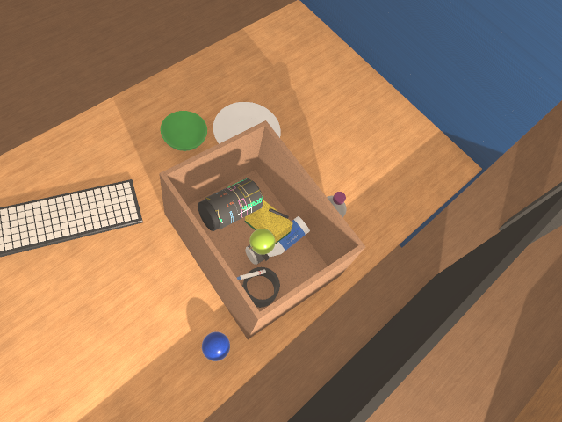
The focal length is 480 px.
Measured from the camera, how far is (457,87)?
1.41 metres

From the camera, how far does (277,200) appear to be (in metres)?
1.35

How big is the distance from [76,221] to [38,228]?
0.303 ft

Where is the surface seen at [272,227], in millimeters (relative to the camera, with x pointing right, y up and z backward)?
(-20, -39, -1141)

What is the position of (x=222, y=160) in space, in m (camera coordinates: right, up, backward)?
(-0.148, 0.127, -1.201)

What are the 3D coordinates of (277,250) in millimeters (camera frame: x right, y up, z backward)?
(-10, -97, -1188)

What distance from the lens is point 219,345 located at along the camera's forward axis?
109.2 cm

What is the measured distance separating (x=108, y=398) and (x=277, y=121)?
877 millimetres

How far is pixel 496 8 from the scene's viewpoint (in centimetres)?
119.3

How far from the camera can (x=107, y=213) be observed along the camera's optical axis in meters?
1.24

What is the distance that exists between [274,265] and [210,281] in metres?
0.17

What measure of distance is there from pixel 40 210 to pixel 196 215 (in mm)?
393

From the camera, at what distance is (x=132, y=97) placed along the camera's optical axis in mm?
1422

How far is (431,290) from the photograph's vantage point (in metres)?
1.73

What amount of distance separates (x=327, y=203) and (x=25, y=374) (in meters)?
0.78

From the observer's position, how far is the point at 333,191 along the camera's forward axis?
1.40 metres

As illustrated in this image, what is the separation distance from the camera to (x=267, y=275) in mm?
1230
